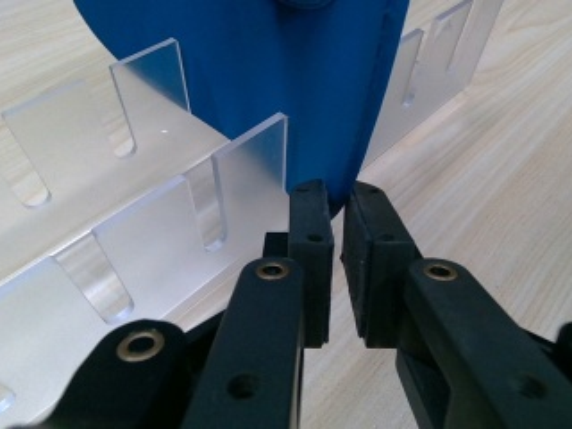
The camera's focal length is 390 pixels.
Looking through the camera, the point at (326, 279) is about 8.4 cm away.
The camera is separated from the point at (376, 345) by 8.7 cm.
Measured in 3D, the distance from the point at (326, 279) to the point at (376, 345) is 2.0 cm.
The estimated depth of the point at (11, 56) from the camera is 27.7 cm.
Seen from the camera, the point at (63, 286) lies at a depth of 10.6 cm.
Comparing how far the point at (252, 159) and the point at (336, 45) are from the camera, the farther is the point at (252, 159).
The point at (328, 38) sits 10.9 cm from the camera.
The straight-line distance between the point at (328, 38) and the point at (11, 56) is 26.9 cm.
